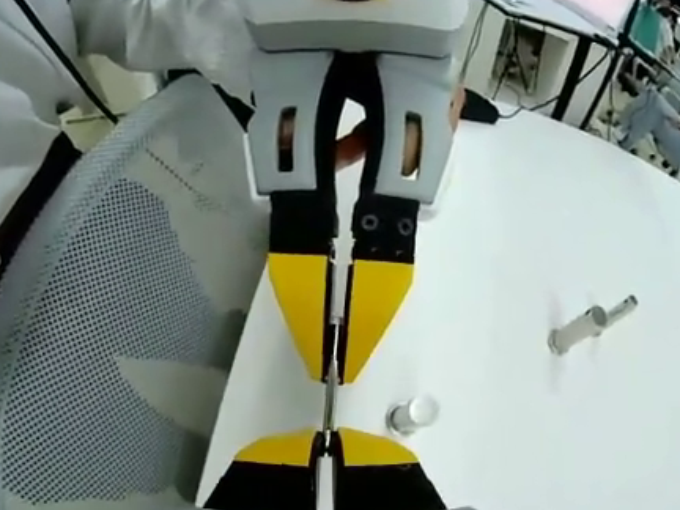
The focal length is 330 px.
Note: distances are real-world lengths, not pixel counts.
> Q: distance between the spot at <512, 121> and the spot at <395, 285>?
about 0.468 meters
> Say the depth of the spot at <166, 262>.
about 0.243 meters
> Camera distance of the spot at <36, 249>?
about 0.146 meters
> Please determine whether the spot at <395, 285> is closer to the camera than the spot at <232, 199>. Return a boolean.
true
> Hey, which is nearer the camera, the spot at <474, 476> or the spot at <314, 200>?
the spot at <314, 200>
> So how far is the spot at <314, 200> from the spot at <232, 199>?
about 0.211 meters
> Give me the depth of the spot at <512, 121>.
about 0.440 meters
